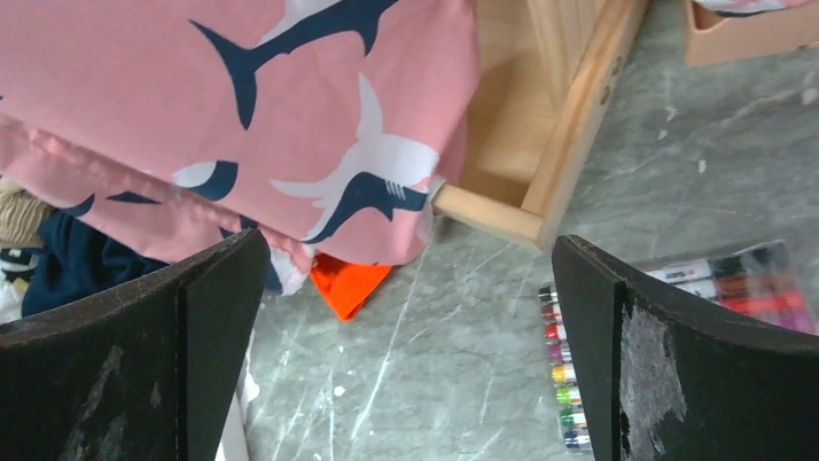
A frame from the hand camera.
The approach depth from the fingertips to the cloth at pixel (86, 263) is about 0.102 meters.
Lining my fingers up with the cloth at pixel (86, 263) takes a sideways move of 0.241 meters to the left.
